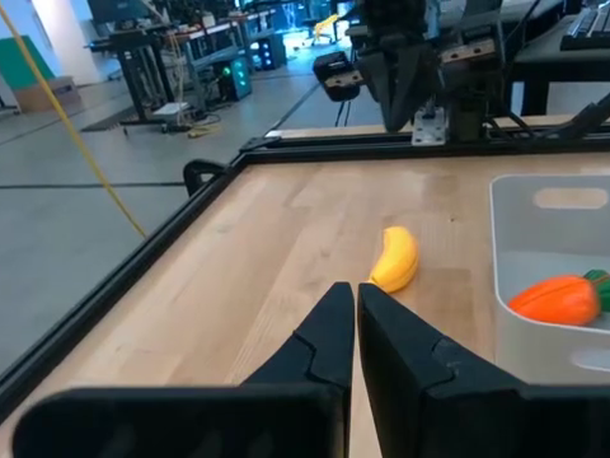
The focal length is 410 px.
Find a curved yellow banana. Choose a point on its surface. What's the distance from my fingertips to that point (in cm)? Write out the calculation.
Where the fingertips would meet: pixel (358, 305), depth ≈ 11.0 cm
Curved yellow banana: pixel (397, 265), depth ≈ 37.0 cm
Forward = object depth − fingertip depth = 37.0 − 11.0 = 26.0 cm
Right of the fingertips ≈ 5.9 cm
Down from the fingertips ≈ 0.9 cm
Total distance = √(forward² + right² + down²) = √(26.0² + 5.9² + 0.9²) = 26.7 cm
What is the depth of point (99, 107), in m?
4.71
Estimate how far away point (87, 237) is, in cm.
229.0
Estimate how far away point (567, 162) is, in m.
0.55
